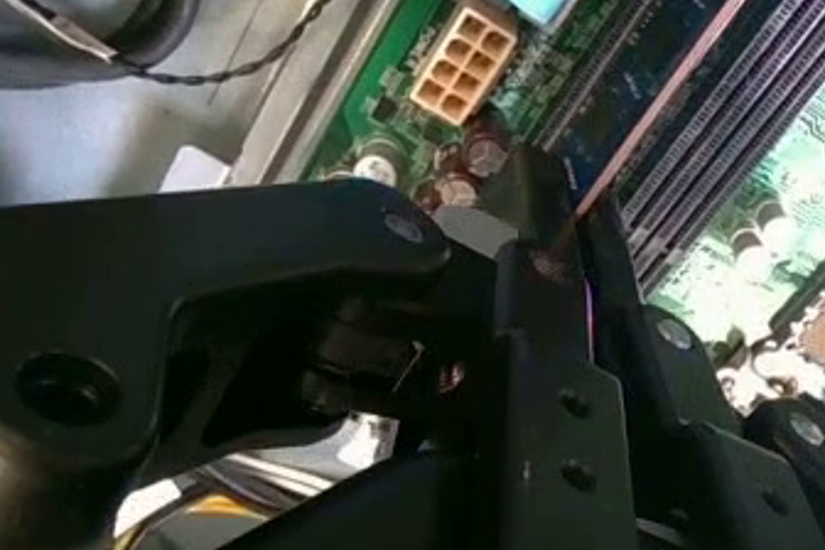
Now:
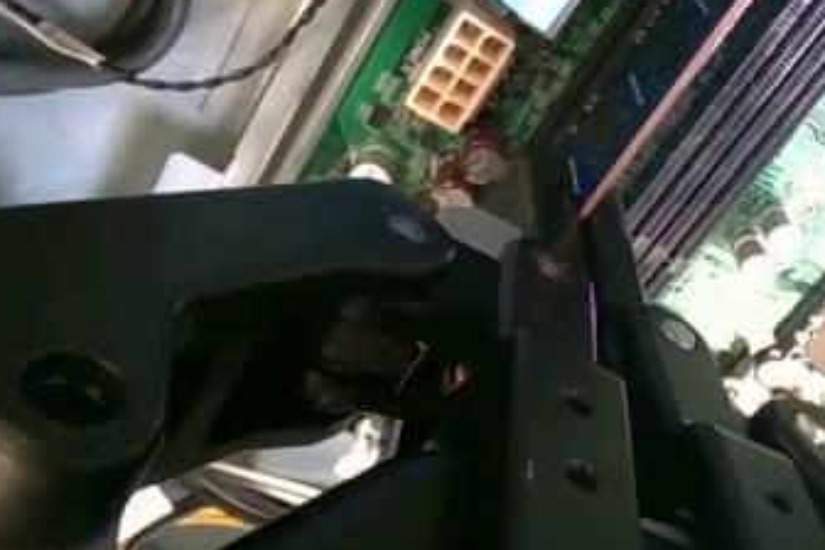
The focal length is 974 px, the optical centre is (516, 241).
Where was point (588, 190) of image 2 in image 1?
[584, 187]
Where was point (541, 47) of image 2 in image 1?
[542, 42]
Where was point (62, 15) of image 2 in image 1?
[75, 11]
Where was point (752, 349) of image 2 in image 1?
[748, 340]
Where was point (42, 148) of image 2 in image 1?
[55, 141]
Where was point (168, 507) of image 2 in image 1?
[175, 493]
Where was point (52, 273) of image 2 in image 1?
on the gripper
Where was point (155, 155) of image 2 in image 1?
[165, 148]
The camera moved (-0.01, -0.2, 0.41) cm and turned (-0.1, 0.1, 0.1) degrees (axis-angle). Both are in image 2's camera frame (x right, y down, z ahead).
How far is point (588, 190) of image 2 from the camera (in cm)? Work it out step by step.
In image 1: (584, 187)
Lens distortion: small
Without the rotation = (584, 187) rotated by (0.1, -0.1, -0.1) degrees = (582, 185)
Parallax in x = 582 − 588 = -6 px, too small to triangulate
Estimated depth ≈ 14.5 cm
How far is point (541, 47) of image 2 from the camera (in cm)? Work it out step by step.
In image 1: (542, 42)
Lens distortion: small
Without the rotation = (542, 42) rotated by (0.1, -0.1, -0.1) degrees = (540, 40)
Parallax in y = 40 − 47 = -7 px, too small to triangulate
Estimated depth ≈ 15.9 cm
